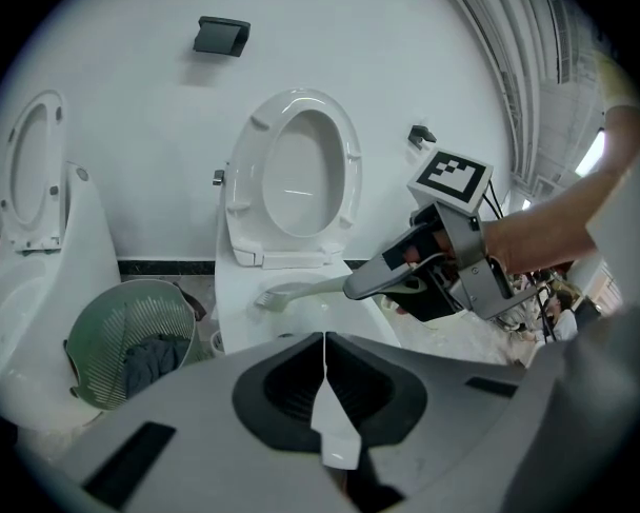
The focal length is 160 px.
| pixel x=256, y=130 z-depth | 26.9 cm |
| the bowl at x=244, y=315 depth value | 26.6 cm |
| pixel x=445, y=344 observed depth | 86.1 cm |
